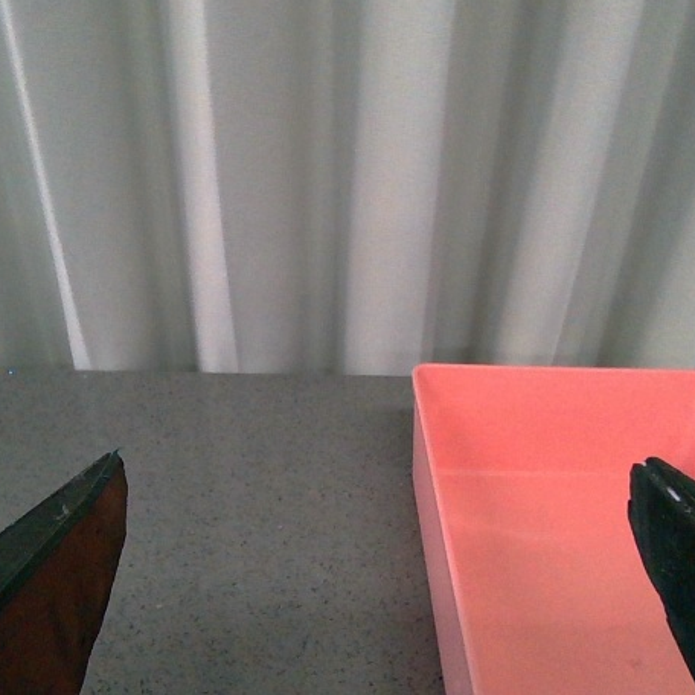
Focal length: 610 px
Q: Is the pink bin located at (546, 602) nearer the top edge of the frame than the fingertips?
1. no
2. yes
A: 1
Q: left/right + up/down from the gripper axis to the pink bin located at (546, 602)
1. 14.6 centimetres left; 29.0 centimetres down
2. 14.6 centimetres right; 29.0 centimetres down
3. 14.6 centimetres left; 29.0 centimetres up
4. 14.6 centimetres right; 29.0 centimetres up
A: 2
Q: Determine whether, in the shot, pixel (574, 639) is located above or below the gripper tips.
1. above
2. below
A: 2
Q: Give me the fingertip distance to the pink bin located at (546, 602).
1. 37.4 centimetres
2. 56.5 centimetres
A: 1
